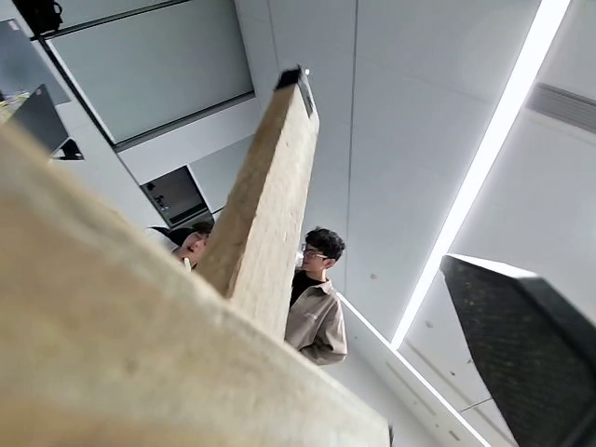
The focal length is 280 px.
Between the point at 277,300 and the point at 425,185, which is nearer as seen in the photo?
the point at 277,300

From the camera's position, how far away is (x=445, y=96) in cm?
123.5

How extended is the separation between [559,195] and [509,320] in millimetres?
1402

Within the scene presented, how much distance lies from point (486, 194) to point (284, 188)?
152.3cm

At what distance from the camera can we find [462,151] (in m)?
1.305

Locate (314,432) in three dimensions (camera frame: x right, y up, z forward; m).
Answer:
(0.002, -0.046, 0.069)

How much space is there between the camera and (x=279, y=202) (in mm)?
71

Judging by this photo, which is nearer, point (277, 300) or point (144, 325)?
point (144, 325)

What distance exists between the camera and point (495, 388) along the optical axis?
60 mm

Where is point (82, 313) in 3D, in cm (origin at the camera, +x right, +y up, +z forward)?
(-3.0, -0.9, 3.7)

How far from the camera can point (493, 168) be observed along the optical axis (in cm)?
123.1

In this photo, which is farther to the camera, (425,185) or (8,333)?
(425,185)

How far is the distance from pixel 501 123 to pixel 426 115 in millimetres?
346

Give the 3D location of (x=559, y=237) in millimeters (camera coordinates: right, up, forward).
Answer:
(1047, 19, 1165)

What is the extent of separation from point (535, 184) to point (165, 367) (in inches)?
57.27

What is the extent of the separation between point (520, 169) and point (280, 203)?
140.9 centimetres

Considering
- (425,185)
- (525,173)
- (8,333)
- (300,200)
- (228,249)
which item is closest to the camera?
(8,333)

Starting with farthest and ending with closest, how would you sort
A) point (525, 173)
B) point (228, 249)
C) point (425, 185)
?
point (425, 185)
point (525, 173)
point (228, 249)

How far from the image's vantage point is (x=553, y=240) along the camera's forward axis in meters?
1.192

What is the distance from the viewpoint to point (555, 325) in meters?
0.047

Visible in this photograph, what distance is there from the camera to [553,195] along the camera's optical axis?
109.6cm

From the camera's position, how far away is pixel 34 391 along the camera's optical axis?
3.3 centimetres
